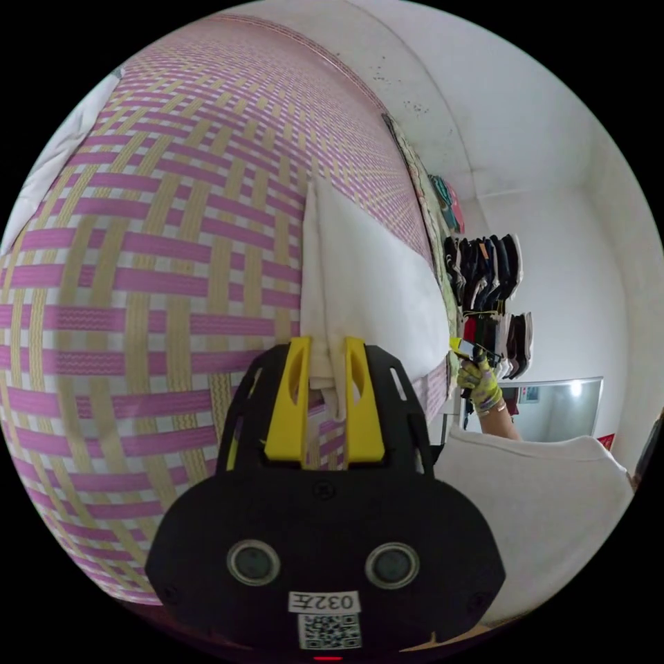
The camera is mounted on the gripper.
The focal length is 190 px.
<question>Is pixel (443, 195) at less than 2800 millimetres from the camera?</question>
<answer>Yes</answer>
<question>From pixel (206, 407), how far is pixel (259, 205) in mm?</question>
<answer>179</answer>
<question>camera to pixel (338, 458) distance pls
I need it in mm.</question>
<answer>206</answer>
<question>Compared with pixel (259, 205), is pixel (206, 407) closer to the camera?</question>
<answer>Yes</answer>
